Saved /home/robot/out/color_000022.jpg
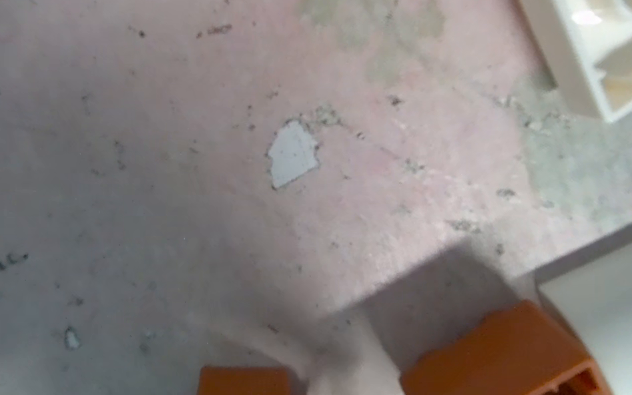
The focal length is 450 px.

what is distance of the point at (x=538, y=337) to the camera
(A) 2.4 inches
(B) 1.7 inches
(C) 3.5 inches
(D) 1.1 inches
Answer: C
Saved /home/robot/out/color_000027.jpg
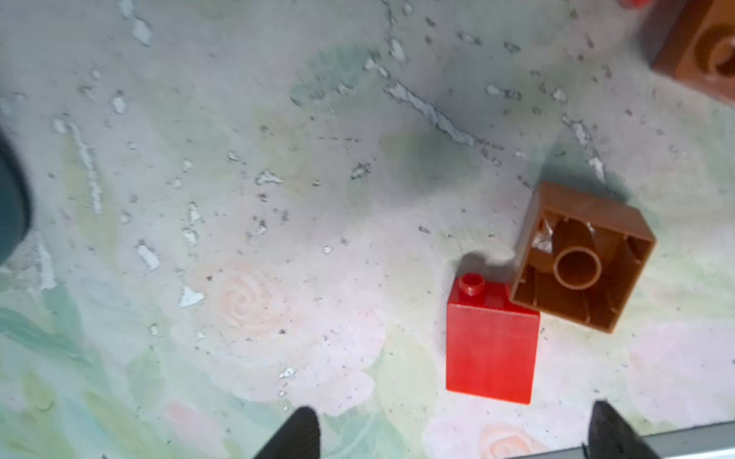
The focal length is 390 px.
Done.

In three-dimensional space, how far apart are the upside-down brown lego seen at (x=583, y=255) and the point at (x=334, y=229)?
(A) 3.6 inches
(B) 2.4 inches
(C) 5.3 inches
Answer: A
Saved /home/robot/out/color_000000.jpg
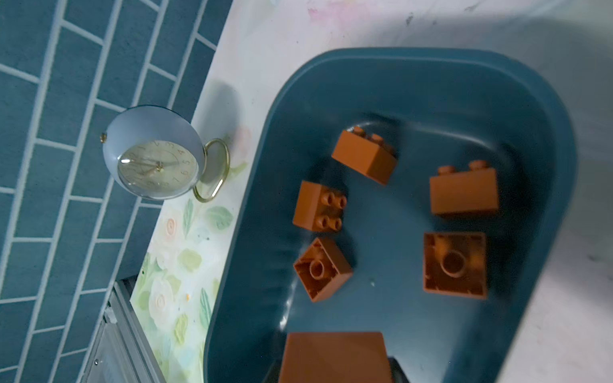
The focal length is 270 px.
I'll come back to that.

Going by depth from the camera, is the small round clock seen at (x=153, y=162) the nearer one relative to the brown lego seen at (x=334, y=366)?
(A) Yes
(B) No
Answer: B
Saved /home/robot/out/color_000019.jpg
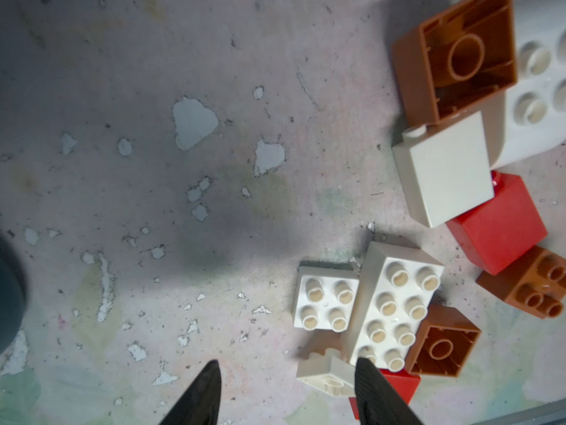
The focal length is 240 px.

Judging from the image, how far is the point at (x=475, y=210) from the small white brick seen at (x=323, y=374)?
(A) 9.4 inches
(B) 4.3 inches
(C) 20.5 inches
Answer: B
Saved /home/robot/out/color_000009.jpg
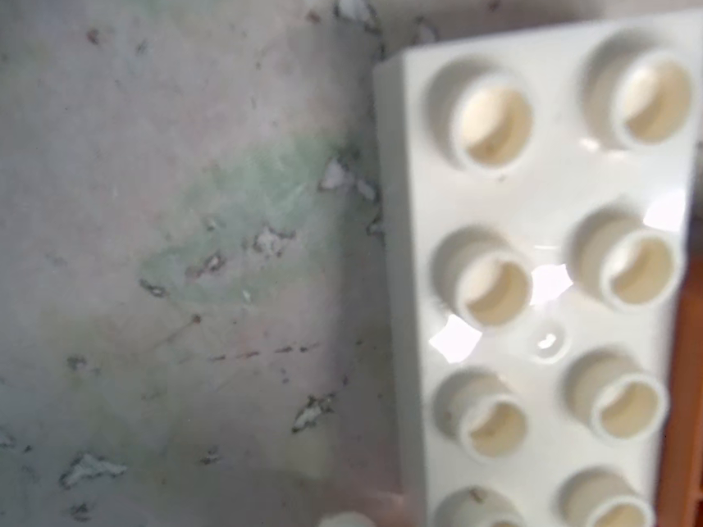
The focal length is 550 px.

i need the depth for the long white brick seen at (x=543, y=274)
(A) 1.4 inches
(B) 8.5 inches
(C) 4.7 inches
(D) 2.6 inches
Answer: D
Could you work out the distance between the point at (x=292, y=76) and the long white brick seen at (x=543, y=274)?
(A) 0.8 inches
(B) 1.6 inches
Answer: B
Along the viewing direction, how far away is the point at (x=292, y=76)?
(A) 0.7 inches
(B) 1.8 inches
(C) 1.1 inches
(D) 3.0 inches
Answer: D
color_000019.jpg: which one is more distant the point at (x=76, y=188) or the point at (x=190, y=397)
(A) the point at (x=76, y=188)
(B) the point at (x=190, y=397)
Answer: A
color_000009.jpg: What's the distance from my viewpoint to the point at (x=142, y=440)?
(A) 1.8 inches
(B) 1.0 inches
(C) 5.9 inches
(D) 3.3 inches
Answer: D
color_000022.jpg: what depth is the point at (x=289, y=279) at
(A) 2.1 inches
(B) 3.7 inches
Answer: B
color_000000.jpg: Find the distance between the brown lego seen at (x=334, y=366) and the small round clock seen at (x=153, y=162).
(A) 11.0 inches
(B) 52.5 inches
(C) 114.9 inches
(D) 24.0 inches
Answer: A
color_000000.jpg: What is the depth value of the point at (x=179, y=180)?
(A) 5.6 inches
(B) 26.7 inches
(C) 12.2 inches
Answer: C
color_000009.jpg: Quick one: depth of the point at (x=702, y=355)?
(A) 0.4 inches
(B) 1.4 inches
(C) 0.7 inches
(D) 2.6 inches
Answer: D
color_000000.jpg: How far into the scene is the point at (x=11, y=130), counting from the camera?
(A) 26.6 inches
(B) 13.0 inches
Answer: B
